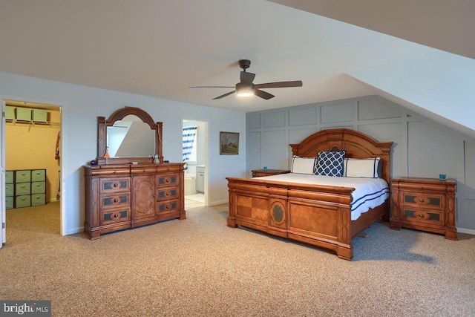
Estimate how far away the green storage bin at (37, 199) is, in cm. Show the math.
Endpoints: (31, 199), (45, 199)
Real size ≈ 34.6 cm
Size in the image = 45 - 31 = 14 px
Focal length ≈ 250 px
Distance = focal length · real size / size in the image = 250 · 34.6 / 14 = 617.9 cm
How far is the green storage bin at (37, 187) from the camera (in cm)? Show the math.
Endpoints: (31, 187), (45, 187)
Real size ≈ 35.0 cm
Size in the image = 45 - 31 = 14 px
Distance = focal length · real size / size in the image = 250 · 35.0 / 14 = 625.0 cm
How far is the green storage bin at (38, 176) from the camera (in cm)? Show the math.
Endpoints: (31, 175), (45, 175)
Real size ≈ 34.7 cm
Size in the image = 45 - 31 = 14 px
Distance = focal length · real size / size in the image = 250 · 34.7 / 14 = 619.6 cm
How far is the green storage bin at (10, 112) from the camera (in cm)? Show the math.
Endpoints: (9, 105), (9, 120)
Real size ≈ 32.7 cm
Size in the image = 120 - 105 = 15 px
Distance = focal length · real size / size in the image = 250 · 32.7 / 15 = 545.0 cm
